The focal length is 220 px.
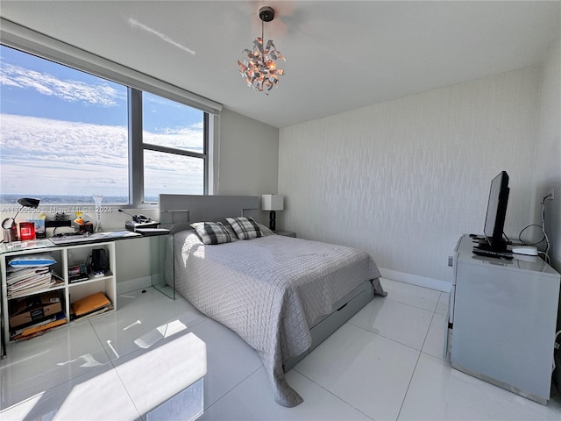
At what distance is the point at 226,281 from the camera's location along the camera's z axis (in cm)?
187

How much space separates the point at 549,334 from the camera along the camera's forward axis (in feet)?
4.09

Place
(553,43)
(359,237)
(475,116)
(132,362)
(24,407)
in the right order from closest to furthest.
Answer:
(24,407) → (132,362) → (553,43) → (475,116) → (359,237)

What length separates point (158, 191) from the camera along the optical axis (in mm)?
2891

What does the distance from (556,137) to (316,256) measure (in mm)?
2054

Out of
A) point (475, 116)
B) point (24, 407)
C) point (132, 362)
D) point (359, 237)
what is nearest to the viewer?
point (24, 407)

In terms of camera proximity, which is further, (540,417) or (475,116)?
(475,116)

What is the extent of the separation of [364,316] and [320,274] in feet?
2.83

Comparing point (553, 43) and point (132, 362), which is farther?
point (553, 43)

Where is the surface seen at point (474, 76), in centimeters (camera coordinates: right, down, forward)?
(209, -144, 240)

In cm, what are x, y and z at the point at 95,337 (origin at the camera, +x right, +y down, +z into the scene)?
(-148, 101, 178)

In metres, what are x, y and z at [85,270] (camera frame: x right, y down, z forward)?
(-1.88, 0.58, 2.14)

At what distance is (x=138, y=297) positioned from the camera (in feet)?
8.07

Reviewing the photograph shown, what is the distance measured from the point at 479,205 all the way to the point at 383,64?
1853 mm

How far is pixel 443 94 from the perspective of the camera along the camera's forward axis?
2.64 meters

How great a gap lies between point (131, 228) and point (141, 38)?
178 centimetres

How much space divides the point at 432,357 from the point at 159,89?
3703 mm

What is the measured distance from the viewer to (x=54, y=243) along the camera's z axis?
5.94ft

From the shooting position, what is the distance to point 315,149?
379 cm

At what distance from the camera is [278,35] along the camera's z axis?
1.83 meters

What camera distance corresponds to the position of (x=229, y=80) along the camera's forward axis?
8.34ft

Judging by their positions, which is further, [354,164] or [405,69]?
[354,164]

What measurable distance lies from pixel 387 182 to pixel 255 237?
196cm
